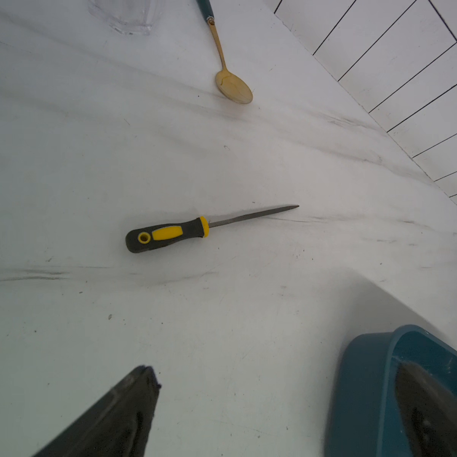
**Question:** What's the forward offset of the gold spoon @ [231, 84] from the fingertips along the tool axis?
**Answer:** around 9.7 in

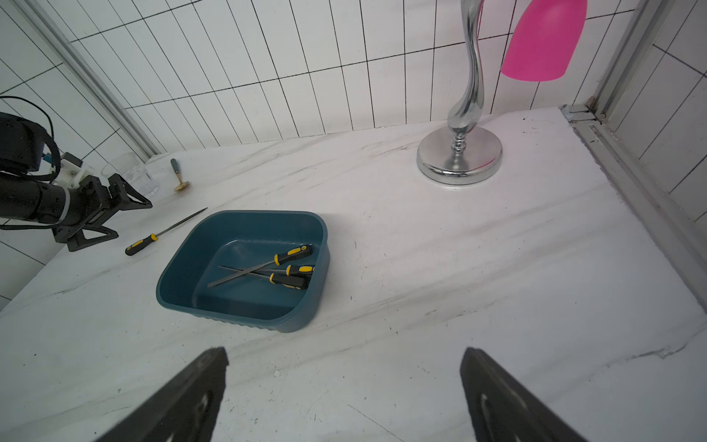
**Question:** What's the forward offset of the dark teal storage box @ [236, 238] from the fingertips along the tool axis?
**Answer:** around 13.0 in

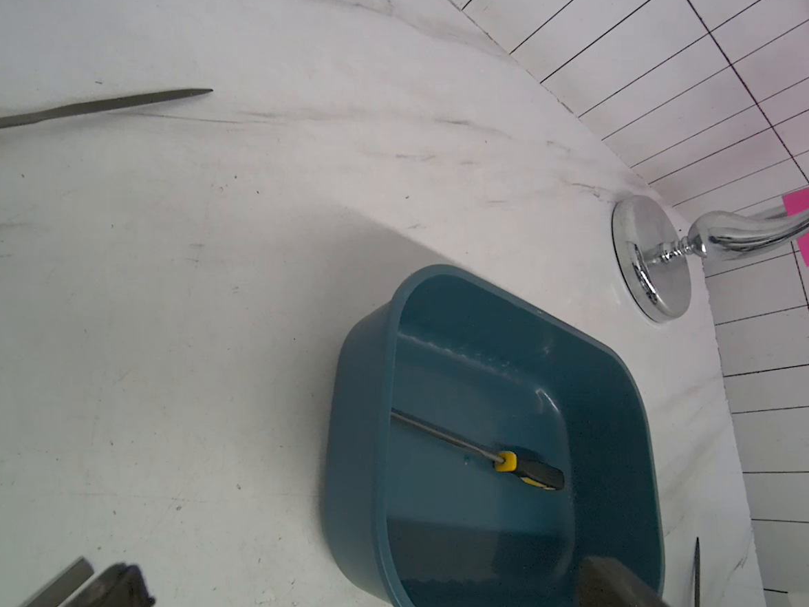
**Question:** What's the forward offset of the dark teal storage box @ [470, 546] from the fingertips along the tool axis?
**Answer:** around 5.5 in

